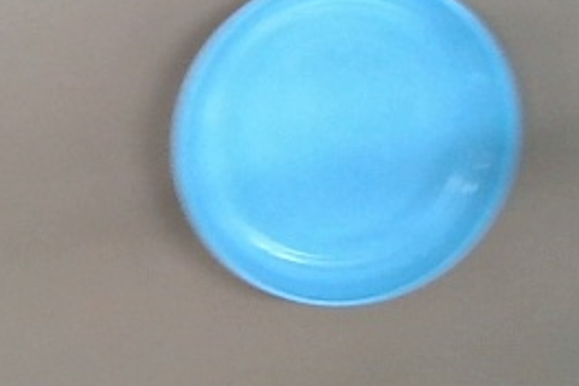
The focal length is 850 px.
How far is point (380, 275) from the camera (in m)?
0.513
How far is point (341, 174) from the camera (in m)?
0.506
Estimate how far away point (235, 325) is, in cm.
53.2
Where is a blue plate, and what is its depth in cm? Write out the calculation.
Pixel: (349, 117)
Edges: (172, 138), (520, 138)
Apparent span = 520 - 172 = 348 px
Physical span ≈ 20.4 cm
Distance = focal length * physical span / apparent span = 850 * 20.4 / 348 = 49.8 cm
